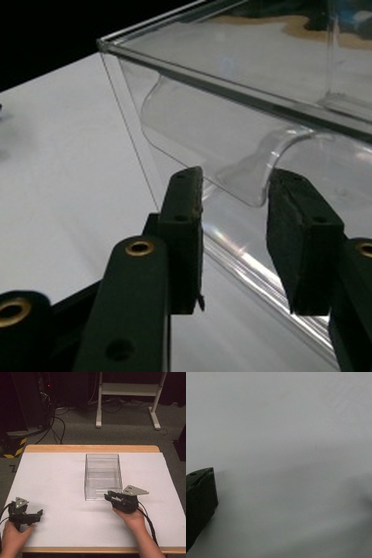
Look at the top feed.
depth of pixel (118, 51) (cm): 13.2
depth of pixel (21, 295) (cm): 6.4
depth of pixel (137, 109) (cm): 15.9
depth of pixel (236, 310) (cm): 16.3
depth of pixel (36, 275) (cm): 20.8
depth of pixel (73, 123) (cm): 35.4
